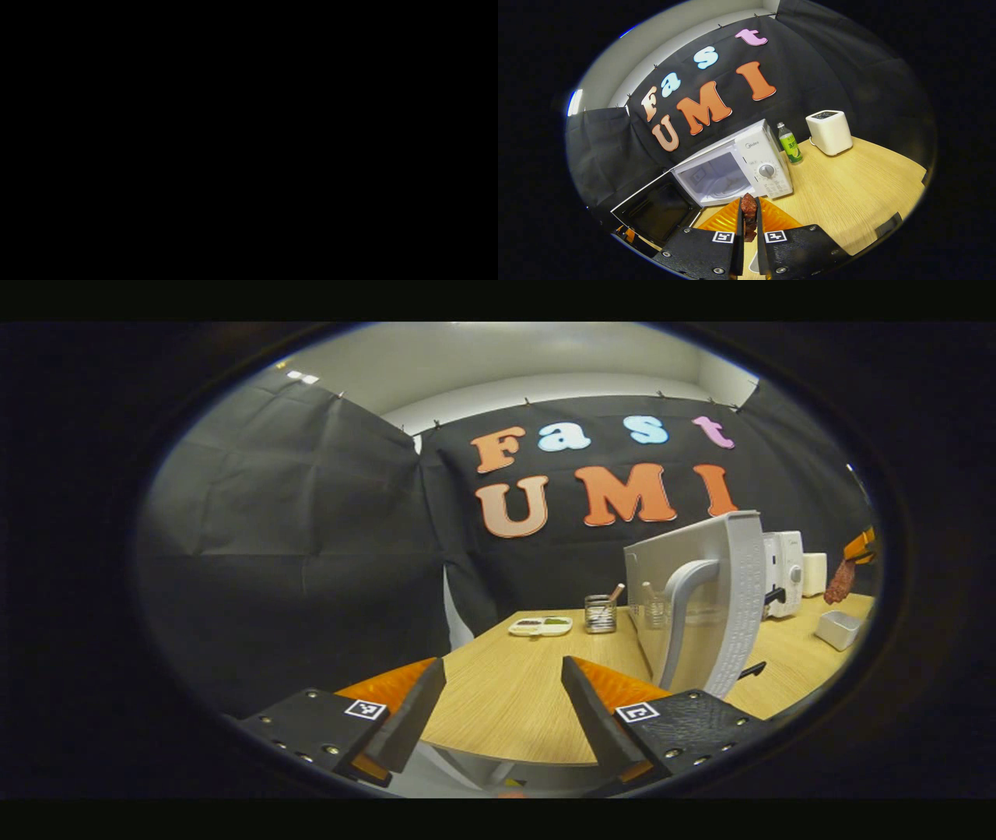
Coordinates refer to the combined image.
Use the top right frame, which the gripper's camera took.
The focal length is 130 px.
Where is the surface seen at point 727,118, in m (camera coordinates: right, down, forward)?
(-0.124, -0.170, 0.726)

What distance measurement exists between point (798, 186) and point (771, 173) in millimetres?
144

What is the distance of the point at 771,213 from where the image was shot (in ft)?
0.304

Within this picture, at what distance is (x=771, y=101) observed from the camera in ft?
2.182

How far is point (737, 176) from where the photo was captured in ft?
1.839

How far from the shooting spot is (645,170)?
740mm

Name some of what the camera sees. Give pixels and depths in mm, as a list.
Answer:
- microwave oven (747, 163): 320 mm

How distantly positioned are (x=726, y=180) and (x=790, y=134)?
0.379 meters

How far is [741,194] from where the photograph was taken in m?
0.404

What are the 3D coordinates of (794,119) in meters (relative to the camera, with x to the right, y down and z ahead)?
(0.274, -0.155, 0.680)

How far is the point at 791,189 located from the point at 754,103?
55.3 cm

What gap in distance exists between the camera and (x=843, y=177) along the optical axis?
0.916ft

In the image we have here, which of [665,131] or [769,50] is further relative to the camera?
[665,131]

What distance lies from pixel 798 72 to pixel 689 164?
0.783 metres

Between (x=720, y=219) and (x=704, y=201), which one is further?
(x=704, y=201)

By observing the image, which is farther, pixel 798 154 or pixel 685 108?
pixel 685 108

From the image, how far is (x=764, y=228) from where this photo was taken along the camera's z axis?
0.069 metres

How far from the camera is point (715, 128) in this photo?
0.754 meters
